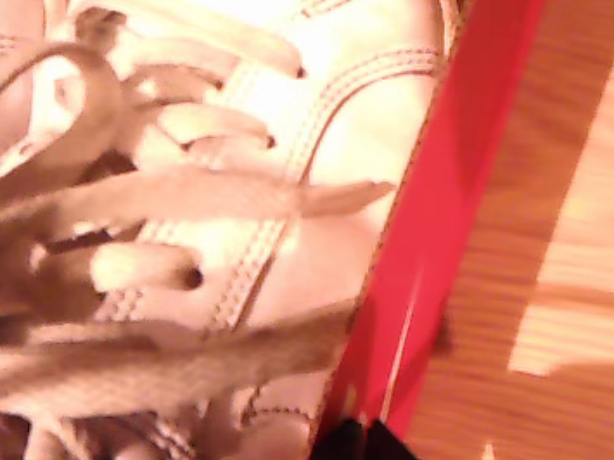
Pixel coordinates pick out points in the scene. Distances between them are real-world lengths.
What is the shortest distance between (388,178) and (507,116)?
5.9cm

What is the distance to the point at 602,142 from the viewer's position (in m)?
0.20

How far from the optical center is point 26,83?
180 millimetres

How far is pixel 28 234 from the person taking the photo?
0.15 meters

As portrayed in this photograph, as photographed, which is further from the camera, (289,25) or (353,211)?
(289,25)

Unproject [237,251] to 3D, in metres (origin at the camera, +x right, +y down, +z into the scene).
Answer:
(-0.013, 0.004, 0.149)

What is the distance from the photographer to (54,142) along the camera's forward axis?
0.537 feet

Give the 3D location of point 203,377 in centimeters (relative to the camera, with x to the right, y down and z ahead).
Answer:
(-1.7, 2.5, 13.2)

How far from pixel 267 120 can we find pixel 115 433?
73mm

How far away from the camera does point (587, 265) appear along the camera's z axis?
0.19m

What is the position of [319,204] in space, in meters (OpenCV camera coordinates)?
(0.002, -0.005, 0.154)

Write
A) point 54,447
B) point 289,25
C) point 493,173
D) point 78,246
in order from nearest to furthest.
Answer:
point 54,447
point 78,246
point 289,25
point 493,173

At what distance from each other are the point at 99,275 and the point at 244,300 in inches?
1.08

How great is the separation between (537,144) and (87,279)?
4.61 inches

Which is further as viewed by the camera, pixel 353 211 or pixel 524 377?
pixel 524 377

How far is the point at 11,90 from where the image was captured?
18.0 centimetres

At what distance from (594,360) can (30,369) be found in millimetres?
128

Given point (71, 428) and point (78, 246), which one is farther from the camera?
point (78, 246)

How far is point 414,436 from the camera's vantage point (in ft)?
0.63

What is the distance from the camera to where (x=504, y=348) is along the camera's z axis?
0.628 ft

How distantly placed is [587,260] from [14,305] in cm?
13.1

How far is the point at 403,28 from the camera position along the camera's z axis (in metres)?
0.17

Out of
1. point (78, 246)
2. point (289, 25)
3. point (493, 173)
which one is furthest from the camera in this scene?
point (493, 173)
